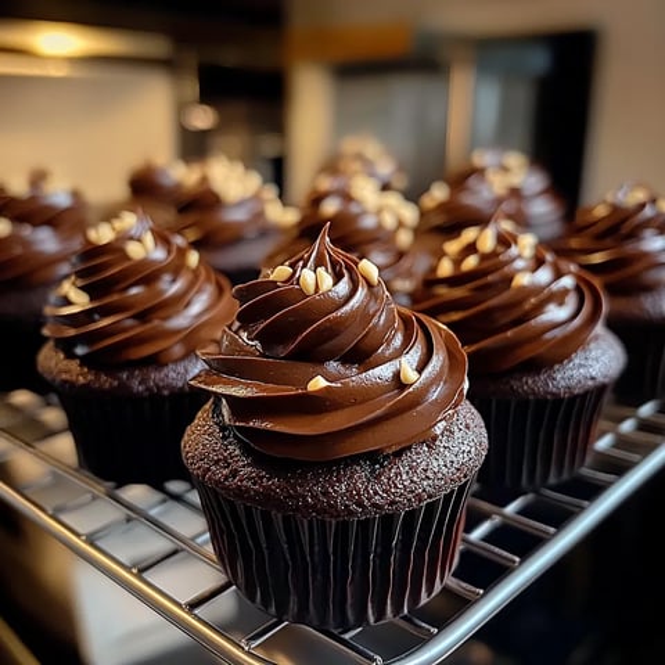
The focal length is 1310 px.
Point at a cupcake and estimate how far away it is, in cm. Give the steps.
Position in the image: (333, 444)
Edge pixels: (322, 230), (347, 629)
Apparent span = sqrt((347 - 322)**2 + (629 - 230)**2) = 400 px
Physical span ~ 9.1 cm
Depth = focal length * physical span / apparent span = 1310 * 9.1 / 400 = 29.8 cm
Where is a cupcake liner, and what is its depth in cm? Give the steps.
Position in the image: (337, 560)
Edge pixels: (218, 557), (453, 560)
Apparent span = sqrt((453 - 218)**2 + (560 - 557)**2) = 235 px
Physical span ~ 5.5 cm
Depth = focal length * physical span / apparent span = 1310 * 5.5 / 235 = 30.7 cm
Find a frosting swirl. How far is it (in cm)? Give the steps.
Position in the image: (331, 362)
Edge pixels: (201, 353), (464, 381)
Apparent span = sqrt((464 - 201)**2 + (381 - 353)**2) = 264 px
Physical span ~ 6.0 cm
Depth = focal length * physical span / apparent span = 1310 * 6.0 / 264 = 29.8 cm
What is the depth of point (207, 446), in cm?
30.6
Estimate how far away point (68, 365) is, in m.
0.37
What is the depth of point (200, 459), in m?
0.31
